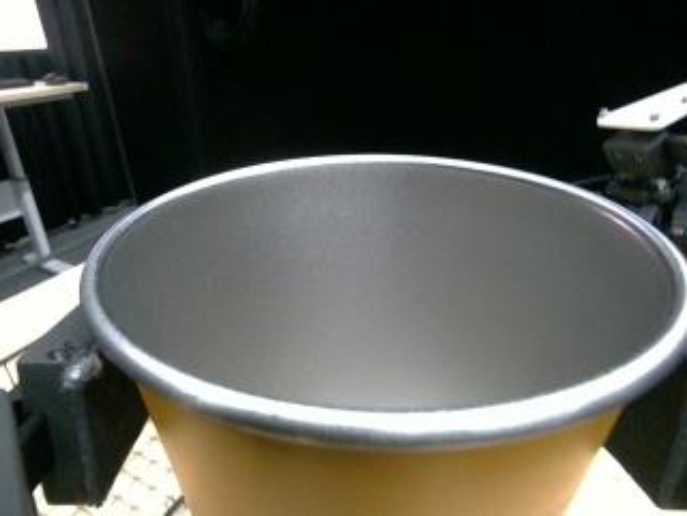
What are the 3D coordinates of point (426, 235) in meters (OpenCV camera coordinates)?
(0.017, -0.005, 0.096)

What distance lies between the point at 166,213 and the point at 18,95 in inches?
67.26

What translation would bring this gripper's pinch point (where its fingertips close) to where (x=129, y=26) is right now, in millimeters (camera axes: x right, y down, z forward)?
(-629, -685, 1208)

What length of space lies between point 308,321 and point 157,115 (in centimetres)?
155.9

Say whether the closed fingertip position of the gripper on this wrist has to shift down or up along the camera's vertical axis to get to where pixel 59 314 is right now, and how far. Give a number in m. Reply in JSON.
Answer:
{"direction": "down", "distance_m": 0.045}

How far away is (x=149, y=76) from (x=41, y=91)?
379mm

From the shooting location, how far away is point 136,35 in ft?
4.39

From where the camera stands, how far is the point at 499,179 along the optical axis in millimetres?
87

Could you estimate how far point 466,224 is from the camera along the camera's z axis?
0.304 ft

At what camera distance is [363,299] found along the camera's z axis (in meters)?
0.10

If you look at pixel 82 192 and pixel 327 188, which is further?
pixel 82 192

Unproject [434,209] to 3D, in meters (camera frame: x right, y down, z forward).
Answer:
(0.018, -0.010, 0.094)

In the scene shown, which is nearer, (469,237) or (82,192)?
(469,237)

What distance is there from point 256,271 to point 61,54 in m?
2.39

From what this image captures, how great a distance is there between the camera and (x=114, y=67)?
1.32m

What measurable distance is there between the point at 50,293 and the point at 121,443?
450 mm

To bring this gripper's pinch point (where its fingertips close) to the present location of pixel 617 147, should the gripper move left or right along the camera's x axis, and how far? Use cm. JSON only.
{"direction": "right", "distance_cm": 20.0}

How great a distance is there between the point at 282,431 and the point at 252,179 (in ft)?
0.17

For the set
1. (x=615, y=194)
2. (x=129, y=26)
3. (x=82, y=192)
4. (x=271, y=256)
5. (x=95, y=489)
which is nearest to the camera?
(x=95, y=489)

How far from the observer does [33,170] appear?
206.0 cm

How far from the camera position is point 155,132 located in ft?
4.83

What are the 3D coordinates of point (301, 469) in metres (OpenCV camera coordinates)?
(-0.004, 0.021, 0.047)

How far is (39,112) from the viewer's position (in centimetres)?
201.4

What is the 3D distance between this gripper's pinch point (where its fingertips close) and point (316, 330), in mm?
18

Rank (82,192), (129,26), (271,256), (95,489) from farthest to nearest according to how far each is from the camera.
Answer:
(82,192) > (129,26) > (271,256) > (95,489)

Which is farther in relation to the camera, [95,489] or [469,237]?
[469,237]

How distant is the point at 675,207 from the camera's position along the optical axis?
332 millimetres
